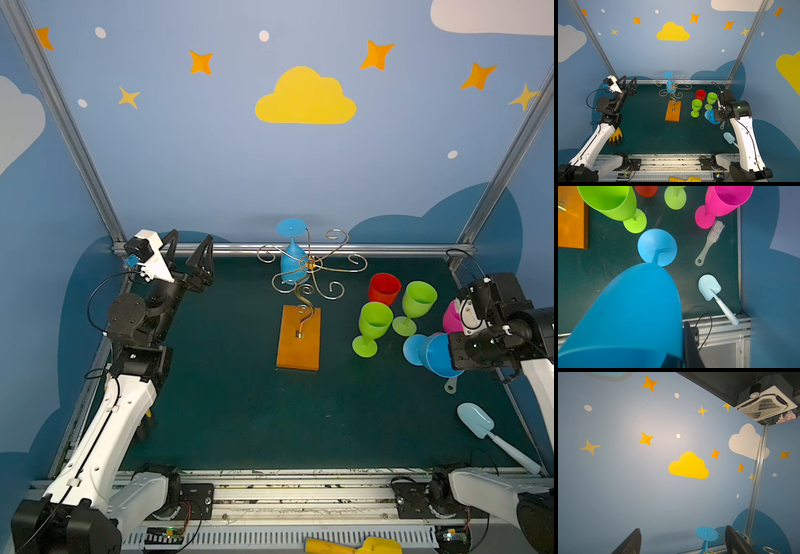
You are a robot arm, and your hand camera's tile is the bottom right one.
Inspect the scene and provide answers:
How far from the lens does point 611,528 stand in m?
0.410

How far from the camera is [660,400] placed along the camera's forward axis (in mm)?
461

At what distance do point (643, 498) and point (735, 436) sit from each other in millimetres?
625

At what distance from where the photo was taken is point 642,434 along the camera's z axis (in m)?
0.440

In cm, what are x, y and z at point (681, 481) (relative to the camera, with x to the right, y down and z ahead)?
(1.2, 9.0, 52.0)

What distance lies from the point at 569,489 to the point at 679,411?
1.655ft

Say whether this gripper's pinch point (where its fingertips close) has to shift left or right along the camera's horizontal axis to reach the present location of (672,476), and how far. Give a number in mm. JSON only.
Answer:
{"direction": "left", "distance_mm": 34}

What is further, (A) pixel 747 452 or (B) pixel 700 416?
(A) pixel 747 452

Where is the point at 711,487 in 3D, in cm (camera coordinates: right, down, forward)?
(19.4, 13.6, 59.2)

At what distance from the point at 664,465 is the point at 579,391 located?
36.3cm

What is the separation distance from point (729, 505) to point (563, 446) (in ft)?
2.750

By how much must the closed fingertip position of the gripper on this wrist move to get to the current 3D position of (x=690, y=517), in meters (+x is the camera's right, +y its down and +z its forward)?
(0.061, 0.227, 0.461)

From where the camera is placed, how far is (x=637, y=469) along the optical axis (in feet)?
1.443

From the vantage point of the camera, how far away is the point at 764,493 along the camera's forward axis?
690 millimetres

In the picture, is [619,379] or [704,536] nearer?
[704,536]

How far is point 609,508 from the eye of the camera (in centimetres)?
40.5

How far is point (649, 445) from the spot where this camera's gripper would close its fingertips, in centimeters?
40.5

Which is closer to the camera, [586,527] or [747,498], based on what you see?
[586,527]

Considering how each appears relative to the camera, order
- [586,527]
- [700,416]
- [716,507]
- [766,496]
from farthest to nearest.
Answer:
1. [766,496]
2. [716,507]
3. [700,416]
4. [586,527]

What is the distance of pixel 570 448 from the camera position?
1.171 ft

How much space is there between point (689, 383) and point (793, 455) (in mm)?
722

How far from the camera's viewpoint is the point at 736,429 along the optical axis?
2.087 ft

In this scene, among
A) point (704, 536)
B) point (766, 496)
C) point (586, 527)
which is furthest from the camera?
point (766, 496)

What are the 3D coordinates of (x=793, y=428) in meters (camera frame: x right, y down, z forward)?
(0.718, -0.200, 0.626)

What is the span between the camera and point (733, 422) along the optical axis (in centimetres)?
62.3

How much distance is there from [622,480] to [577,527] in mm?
215

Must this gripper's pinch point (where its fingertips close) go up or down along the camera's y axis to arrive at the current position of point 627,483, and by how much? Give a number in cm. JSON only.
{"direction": "down", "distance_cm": 2.4}
